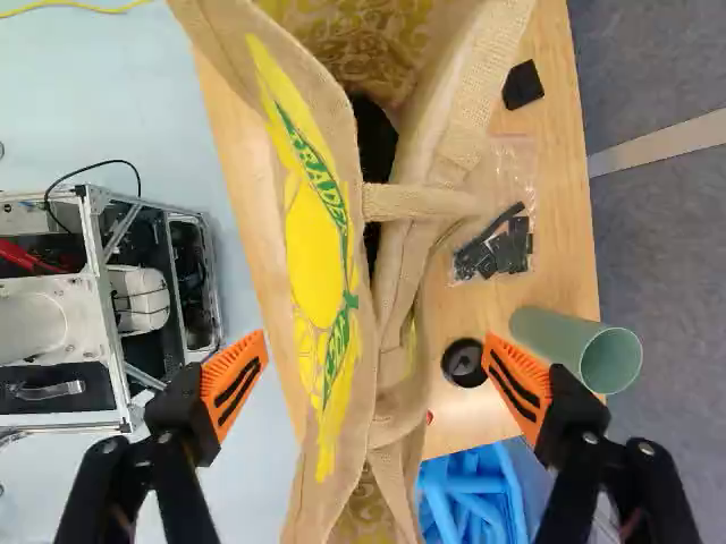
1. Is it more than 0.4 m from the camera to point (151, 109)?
Yes.
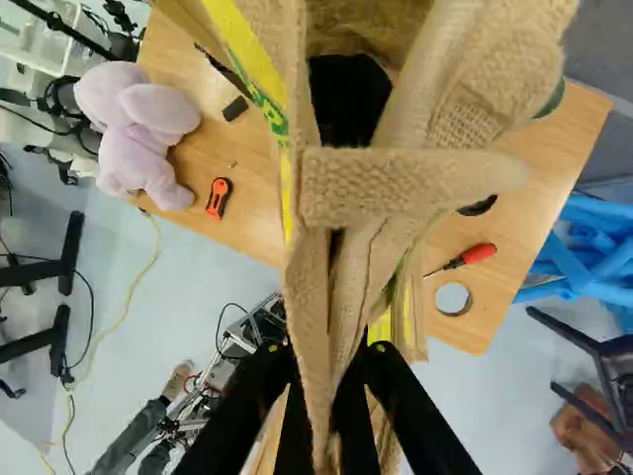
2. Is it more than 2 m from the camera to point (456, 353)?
No.
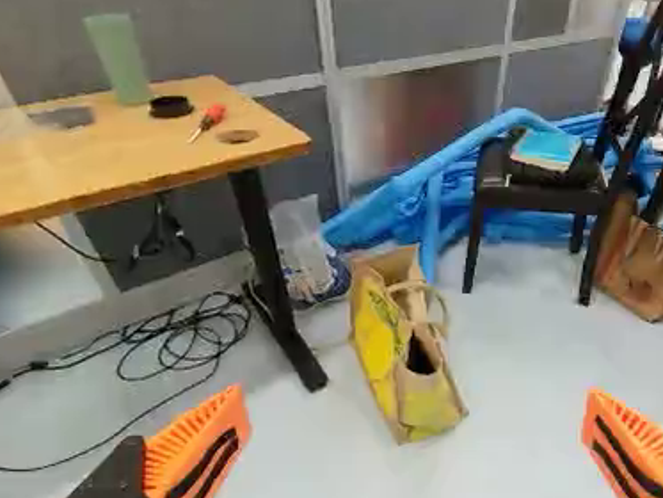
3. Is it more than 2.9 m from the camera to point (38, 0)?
No.
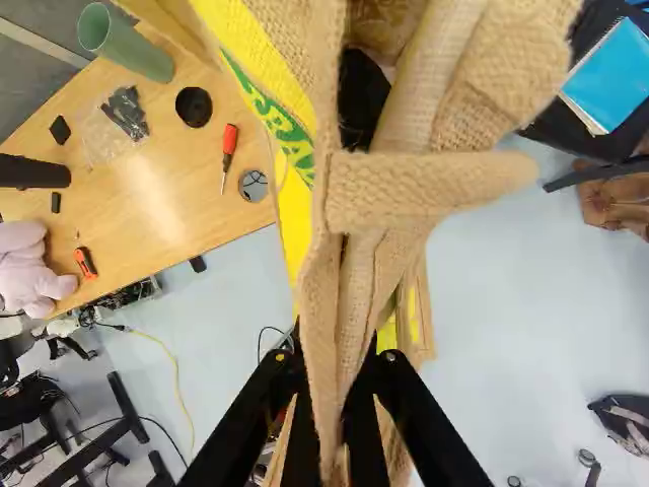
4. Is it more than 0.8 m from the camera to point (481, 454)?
Yes.
